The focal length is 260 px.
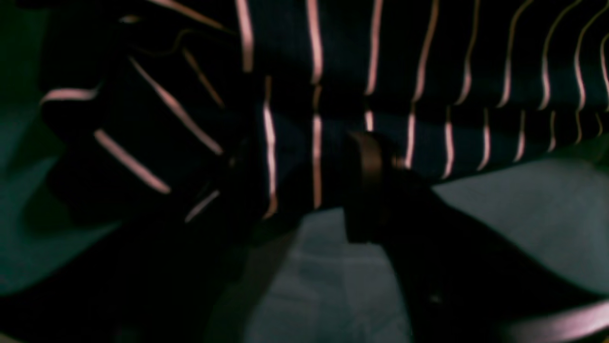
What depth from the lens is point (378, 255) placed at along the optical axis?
136mm

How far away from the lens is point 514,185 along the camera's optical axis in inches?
6.48

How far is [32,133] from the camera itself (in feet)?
0.33

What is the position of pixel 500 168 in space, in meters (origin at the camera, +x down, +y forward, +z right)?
(-0.004, 0.163, 0.121)

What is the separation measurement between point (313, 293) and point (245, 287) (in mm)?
33

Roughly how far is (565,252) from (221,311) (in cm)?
22.1

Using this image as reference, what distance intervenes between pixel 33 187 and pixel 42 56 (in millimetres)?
52

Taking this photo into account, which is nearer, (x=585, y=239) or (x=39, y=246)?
(x=39, y=246)

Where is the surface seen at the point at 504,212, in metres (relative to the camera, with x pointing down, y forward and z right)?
(0.024, 0.162, 0.123)

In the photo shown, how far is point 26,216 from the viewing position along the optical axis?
0.10 meters

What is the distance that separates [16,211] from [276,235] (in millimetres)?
104

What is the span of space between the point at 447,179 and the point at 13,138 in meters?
0.20

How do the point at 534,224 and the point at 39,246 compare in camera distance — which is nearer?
the point at 39,246

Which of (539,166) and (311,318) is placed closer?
(311,318)

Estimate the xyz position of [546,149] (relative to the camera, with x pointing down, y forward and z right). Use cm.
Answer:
(-1.7, 16.9, 15.7)

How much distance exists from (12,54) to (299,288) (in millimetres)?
155

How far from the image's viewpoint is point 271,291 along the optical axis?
123 millimetres

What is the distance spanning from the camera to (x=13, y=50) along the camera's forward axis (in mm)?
99

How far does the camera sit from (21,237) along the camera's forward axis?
99 millimetres

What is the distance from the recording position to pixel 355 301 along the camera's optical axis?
13.3 cm

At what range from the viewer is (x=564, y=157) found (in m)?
0.17
